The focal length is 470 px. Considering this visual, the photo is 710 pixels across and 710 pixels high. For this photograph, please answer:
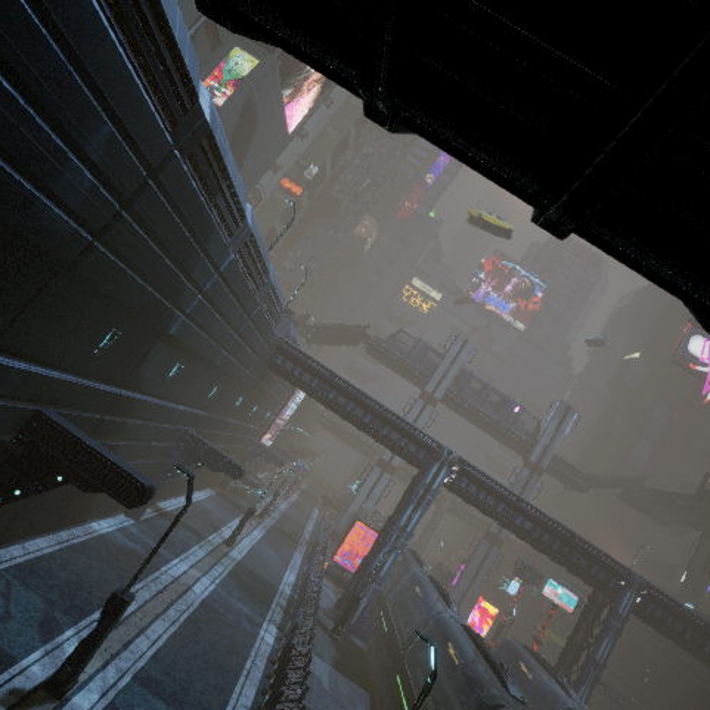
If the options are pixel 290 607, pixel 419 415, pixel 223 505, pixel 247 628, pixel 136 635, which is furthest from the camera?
pixel 419 415

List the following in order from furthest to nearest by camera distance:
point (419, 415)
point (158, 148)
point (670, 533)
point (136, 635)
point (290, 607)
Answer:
point (670, 533) → point (419, 415) → point (290, 607) → point (136, 635) → point (158, 148)

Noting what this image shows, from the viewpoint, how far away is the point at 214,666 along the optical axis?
1633 cm

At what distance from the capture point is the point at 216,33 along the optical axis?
30.7 metres

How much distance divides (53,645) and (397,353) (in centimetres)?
4548

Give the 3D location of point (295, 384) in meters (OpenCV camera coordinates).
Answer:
(-3.77, 1.91, 30.66)

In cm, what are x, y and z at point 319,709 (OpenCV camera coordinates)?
(-131, 1334, 1787)

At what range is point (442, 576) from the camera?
2204 inches

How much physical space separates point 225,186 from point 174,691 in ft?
49.6

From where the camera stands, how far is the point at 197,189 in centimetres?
1288

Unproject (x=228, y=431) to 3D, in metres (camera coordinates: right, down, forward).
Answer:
(-8.62, 5.25, 32.63)

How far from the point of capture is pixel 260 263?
2129 centimetres

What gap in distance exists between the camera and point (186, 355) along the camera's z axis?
63.3ft

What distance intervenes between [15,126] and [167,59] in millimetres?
3796

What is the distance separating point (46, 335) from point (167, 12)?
752cm

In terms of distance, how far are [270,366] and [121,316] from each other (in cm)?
1726

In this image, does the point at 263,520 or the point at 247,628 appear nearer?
the point at 247,628

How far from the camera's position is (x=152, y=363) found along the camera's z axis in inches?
674

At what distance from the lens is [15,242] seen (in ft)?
30.1

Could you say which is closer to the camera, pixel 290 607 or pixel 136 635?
pixel 136 635

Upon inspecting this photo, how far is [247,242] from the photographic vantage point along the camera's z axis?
1868cm

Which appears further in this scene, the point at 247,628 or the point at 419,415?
the point at 419,415

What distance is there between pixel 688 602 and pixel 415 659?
39.0m
